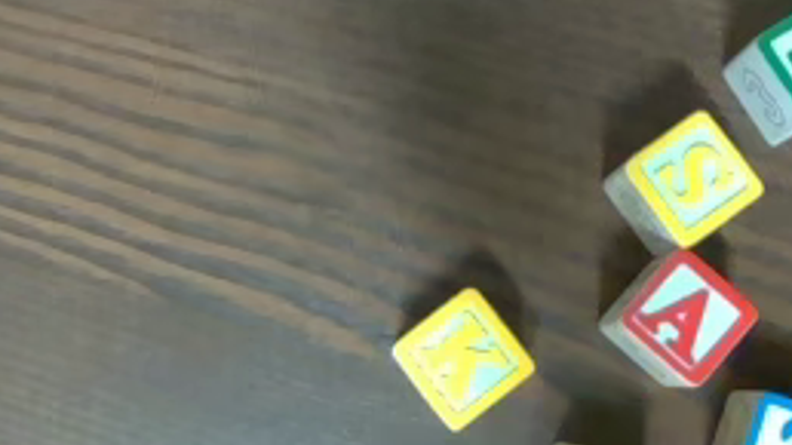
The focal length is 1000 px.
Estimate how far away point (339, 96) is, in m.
0.322
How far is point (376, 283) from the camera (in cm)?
31.5
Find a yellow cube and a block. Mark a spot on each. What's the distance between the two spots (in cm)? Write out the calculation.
Yellow cube: pixel (458, 354), depth ~ 28.1 cm
Block: pixel (676, 323), depth ~ 28.0 cm
Offset across the image ~ 6.2 cm
Depth offset = 28.1 - 28.0 = 0.1 cm
Distance = sqrt(offset across the image**2 + depth offset**2) = sqrt(6.2**2 + 0.1**2) = 6.2 cm
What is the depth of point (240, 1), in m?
0.327
